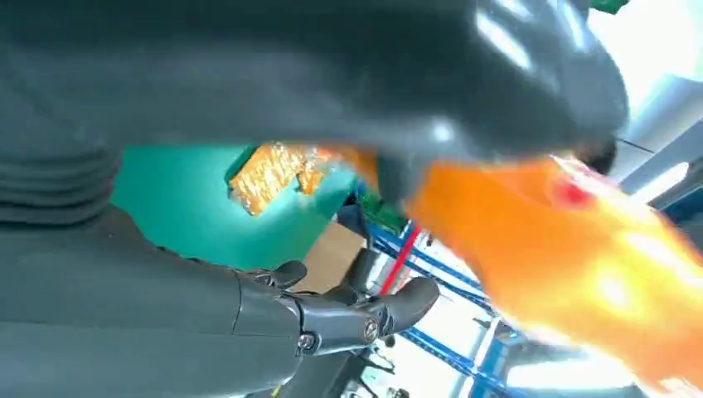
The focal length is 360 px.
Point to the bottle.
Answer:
(573, 258)

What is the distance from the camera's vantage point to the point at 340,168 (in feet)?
2.673

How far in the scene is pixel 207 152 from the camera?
0.409 meters
